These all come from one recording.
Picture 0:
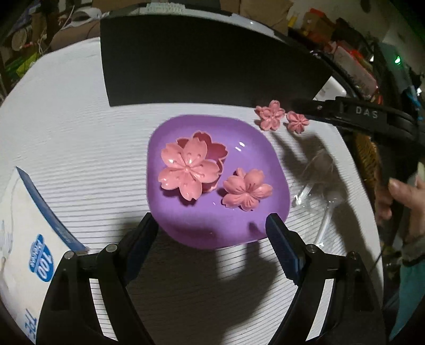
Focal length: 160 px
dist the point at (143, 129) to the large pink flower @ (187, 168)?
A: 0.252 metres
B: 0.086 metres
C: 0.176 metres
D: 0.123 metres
B: 0.086 metres
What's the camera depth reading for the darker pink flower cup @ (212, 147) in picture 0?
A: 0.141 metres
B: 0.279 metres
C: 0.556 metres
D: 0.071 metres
A: 0.141 metres
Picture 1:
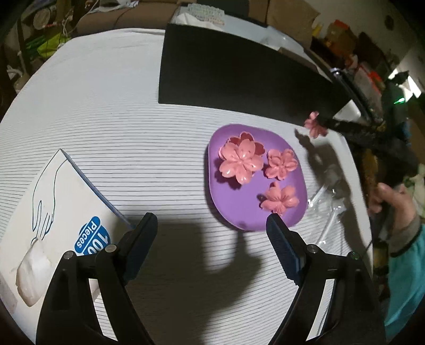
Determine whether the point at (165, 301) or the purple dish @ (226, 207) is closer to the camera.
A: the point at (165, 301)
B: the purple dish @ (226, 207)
A: the point at (165, 301)
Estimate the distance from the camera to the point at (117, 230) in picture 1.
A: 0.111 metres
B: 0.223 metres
A: 0.111 metres
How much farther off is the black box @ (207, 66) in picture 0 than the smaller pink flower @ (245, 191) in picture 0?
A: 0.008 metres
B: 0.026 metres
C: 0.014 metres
B: 0.026 metres
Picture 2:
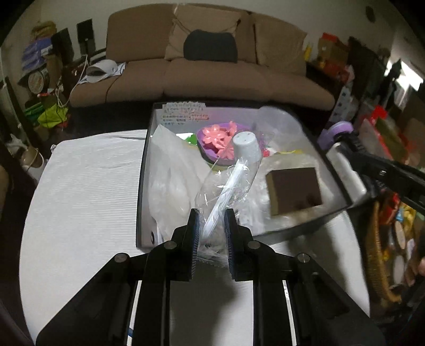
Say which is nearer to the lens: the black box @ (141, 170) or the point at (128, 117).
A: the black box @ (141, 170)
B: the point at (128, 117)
A: the black box @ (141, 170)
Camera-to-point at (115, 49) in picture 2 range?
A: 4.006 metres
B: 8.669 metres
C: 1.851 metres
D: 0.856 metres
D: 0.856 metres
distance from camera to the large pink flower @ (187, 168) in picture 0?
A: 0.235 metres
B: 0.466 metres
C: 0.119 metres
C: 0.119 metres
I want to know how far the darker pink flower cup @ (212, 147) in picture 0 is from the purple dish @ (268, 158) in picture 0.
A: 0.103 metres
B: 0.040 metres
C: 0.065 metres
C: 0.065 metres
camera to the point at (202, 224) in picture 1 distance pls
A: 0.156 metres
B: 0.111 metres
A: 0.156 metres
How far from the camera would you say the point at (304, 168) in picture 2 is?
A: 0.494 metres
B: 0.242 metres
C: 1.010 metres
B: 0.242 metres
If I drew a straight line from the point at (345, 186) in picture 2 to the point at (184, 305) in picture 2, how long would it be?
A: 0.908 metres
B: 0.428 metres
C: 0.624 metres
B: 0.428 metres
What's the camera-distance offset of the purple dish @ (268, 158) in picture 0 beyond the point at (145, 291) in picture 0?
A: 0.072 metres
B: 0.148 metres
A: 0.072 metres
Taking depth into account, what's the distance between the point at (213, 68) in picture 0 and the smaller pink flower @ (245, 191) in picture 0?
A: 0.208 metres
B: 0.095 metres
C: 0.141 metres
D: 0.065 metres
C: 0.141 metres
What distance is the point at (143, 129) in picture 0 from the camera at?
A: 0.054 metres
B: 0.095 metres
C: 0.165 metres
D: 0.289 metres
C: 0.165 metres
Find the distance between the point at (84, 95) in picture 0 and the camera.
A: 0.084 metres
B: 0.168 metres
B: 0.168 metres
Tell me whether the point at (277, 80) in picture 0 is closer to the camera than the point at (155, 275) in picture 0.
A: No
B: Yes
A: No
